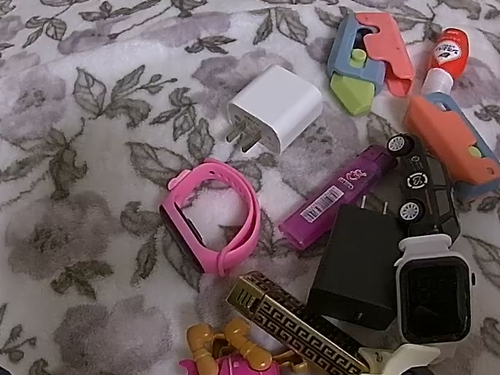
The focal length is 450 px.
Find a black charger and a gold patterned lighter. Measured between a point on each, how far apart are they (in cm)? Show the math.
Black charger: at (354, 281), depth ≈ 19.5 cm
Gold patterned lighter: at (300, 332), depth ≈ 19.8 cm
Difference across the image ≈ 3.4 cm
Depth difference = 19.8 - 19.5 = 0.3 cm
Straight-line distance = sqrt(difference across the image^2 + depth difference^2) = sqrt(3.4^2 + 0.3^2) = 3.4 cm
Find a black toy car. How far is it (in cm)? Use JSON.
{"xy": [420, 194], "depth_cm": 20.4}
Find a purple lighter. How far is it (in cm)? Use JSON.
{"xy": [340, 197], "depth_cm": 23.3}
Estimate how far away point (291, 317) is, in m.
0.20
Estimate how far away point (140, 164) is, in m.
0.28
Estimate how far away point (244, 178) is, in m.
0.24
